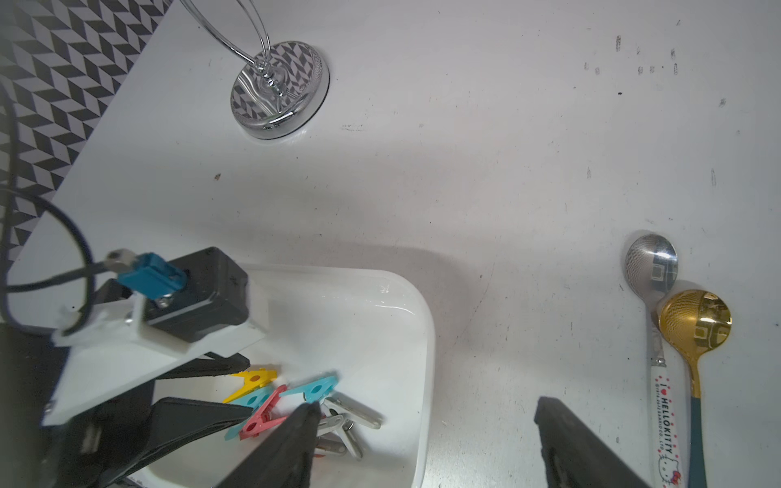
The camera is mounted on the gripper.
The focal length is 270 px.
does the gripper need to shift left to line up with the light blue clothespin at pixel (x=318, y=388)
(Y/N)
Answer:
Y
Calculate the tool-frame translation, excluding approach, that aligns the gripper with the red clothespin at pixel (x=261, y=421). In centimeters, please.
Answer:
13.5 left / 15.4 down
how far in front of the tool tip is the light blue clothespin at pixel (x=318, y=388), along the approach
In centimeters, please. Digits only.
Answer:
11.1
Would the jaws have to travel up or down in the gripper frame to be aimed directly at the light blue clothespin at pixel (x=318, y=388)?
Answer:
down
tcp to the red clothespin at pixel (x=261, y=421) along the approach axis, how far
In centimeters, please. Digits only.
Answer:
9.6
